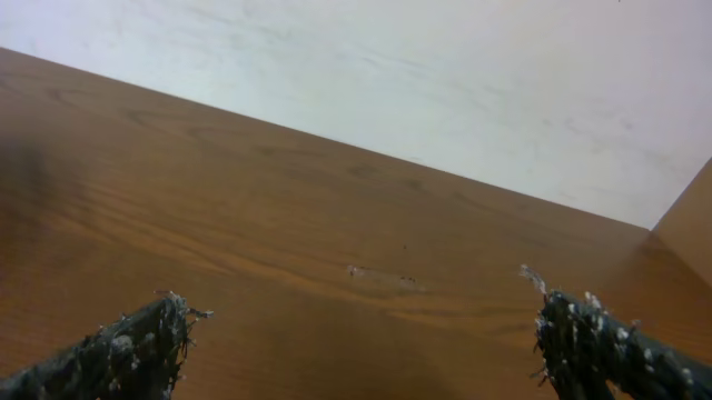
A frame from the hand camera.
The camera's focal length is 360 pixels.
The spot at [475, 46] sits 20.8 inches from the camera.
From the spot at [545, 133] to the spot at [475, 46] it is 7.4 inches.
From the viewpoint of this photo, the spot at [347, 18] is 20.6 inches away.
